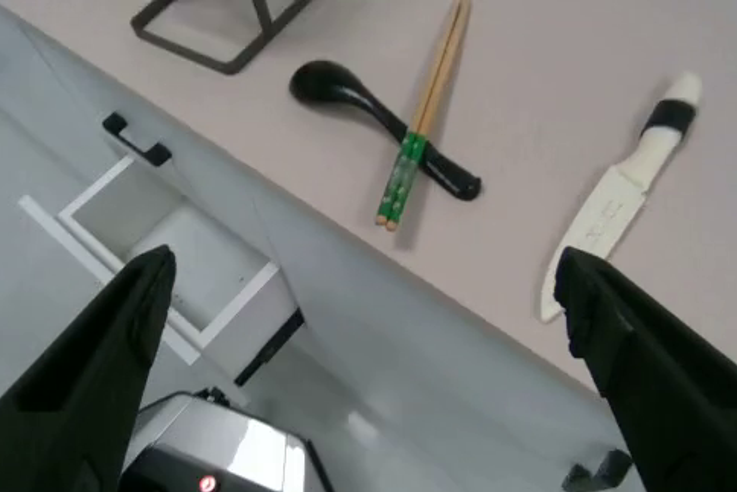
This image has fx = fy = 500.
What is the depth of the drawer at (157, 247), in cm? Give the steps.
Physical size: about 35.7 cm
Edge pixels: (87, 190), (277, 345)
Apparent size = sqrt((277 - 87)^2 + (345 - 190)^2) = 245 px
Depth = focal length * physical size / apparent size = 500 * 35.7 / 245 = 72.9 cm
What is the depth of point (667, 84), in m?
0.339
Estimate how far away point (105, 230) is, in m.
0.767
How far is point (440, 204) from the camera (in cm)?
31.4
